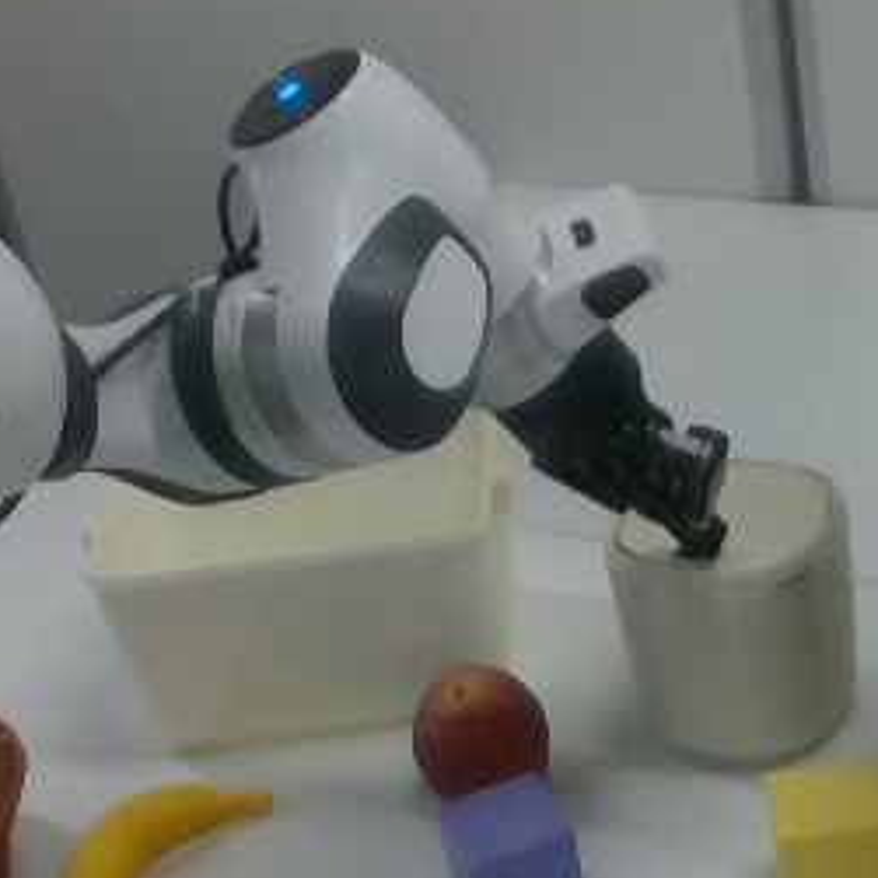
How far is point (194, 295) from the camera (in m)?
0.941
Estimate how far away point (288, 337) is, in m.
0.890
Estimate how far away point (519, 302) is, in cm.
98.7
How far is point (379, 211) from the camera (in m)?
0.911
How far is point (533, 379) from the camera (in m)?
1.013
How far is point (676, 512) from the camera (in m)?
1.129
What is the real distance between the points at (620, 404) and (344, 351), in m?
0.202
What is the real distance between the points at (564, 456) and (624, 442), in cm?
3.4
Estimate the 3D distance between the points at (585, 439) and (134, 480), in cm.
22.1
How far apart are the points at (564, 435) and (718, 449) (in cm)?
8.1
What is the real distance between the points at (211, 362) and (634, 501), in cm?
28.7
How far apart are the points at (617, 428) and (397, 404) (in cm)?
18.2
